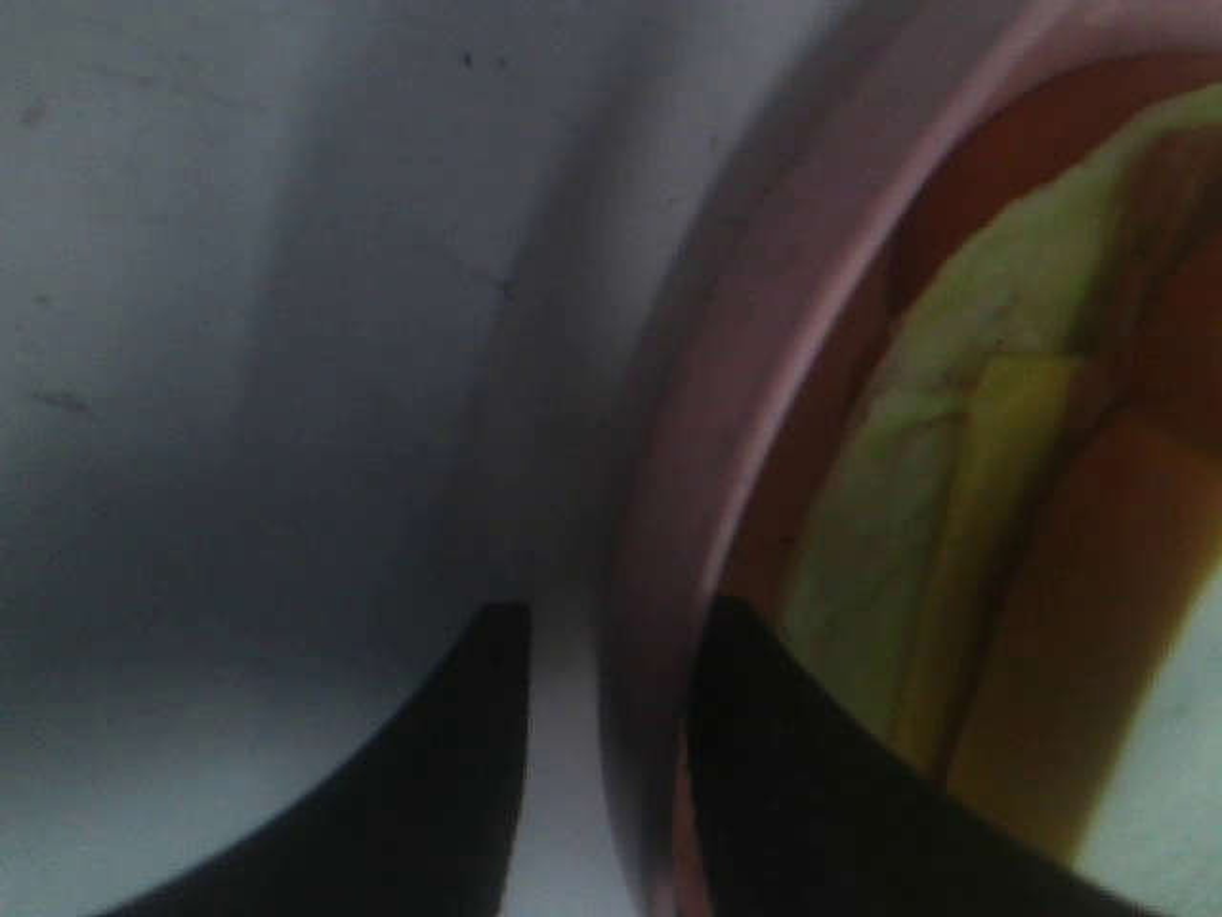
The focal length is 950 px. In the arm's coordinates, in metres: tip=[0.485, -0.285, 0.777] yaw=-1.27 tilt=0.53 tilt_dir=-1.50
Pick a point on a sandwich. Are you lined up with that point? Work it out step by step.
Sandwich: at (917, 516)
Going straight down, the gripper lands at: (561, 611)
Gap right in the image ≈ 0.030 m
Gap up in the image ≈ 0.023 m
Image right, in the arm's axes = (cos(yaw), sin(yaw)) = (cos(-1.27), sin(-1.27)) = (0.296, -0.955)
Image up, in the arm's axes = (-sin(yaw), cos(yaw)) = (0.955, 0.296)
Move = gap right * image right + gap up * image up = 0.030 * (0.296, -0.955) + 0.023 * (0.955, 0.296) = (0.031, -0.022) m
Target = tip + move = (0.485, -0.285) + (0.031, -0.022) = (0.516, -0.307) m
Distance to move = sqrt(0.031^2 + (-0.022)^2) = 0.038 m
Lined up (within 0.02 m)? 0.038 >= 0.02, so no
